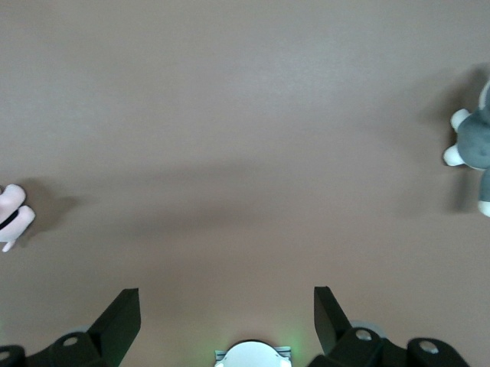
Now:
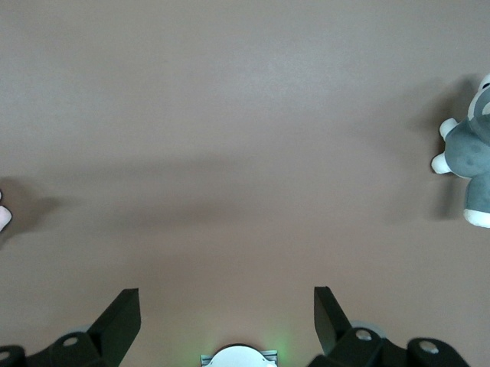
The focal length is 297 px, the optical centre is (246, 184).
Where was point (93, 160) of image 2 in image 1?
[108, 160]
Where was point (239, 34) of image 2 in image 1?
[245, 33]
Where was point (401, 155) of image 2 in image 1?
[411, 148]
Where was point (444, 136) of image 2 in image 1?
[456, 127]
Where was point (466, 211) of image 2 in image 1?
[481, 203]
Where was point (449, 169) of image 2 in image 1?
[461, 161]
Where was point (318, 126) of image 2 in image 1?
[326, 121]
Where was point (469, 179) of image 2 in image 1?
[483, 170]
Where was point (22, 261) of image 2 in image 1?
[45, 258]
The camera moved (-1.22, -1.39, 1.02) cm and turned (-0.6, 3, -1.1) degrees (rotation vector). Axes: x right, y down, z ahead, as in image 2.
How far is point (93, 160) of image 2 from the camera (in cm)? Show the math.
Same point in image 1: (108, 160)
Lens distortion: small
Corrected for the turn = (108, 160) rotated by (0.6, -3, 1.1) degrees = (89, 153)
Parallax in y = 153 - 160 = -7 px, too small to triangulate
Depth ≈ 59.4 cm
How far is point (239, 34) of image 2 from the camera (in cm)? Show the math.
Same point in image 1: (245, 33)
Lens distortion: small
Corrected for the turn = (245, 33) rotated by (0.6, -3, 1.1) degrees = (232, 29)
Parallax in x = 232 - 239 = -7 px, too small to triangulate
Depth ≈ 54.6 cm
